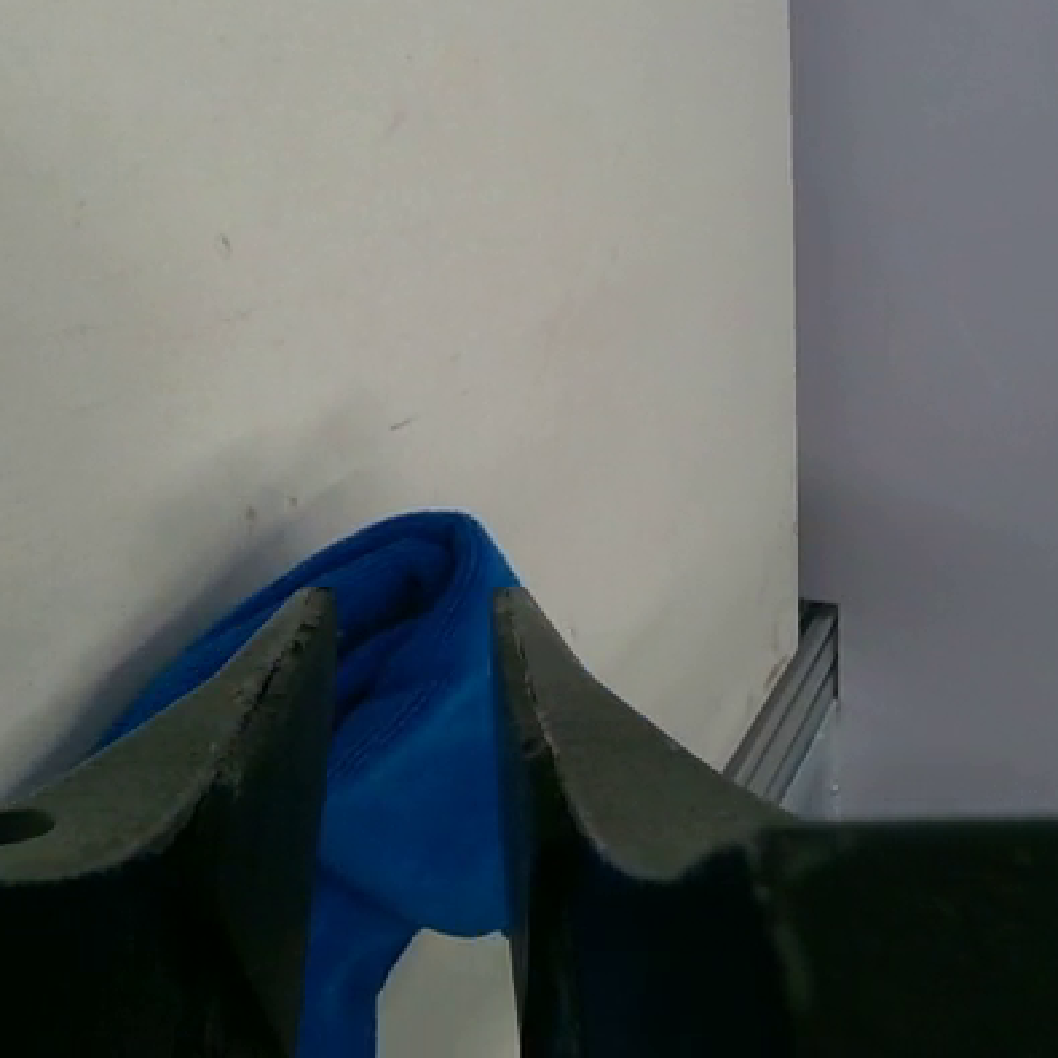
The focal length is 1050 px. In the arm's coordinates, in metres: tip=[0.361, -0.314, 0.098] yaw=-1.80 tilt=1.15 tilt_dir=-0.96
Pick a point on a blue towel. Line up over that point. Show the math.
Blue towel: at (387, 748)
Where the gripper would land: (31, 525)
Gap right in the picture ≈ 0.059 m
Gap up in the picture ≈ -0.055 m
Picture right, in the arm's axes = (cos(yaw), sin(yaw)) = (cos(-1.80), sin(-1.80)) = (-0.227, -0.974)
Picture up, in the arm's axes = (-sin(yaw), cos(yaw)) = (0.974, -0.227)
Move = gap right * picture right + gap up * picture up = 0.059 * (-0.227, -0.974) + (-0.055) * (0.974, -0.227) = (-0.067, -0.045) m
Goal = tip + move = (0.361, -0.314) + (-0.067, -0.045) = (0.294, -0.359) m
Distance to move = sqrt((-0.067)^2 + (-0.045)^2) = 0.081 m
Lined up already (within 0.02 m)? 0.081 >= 0.02, so no
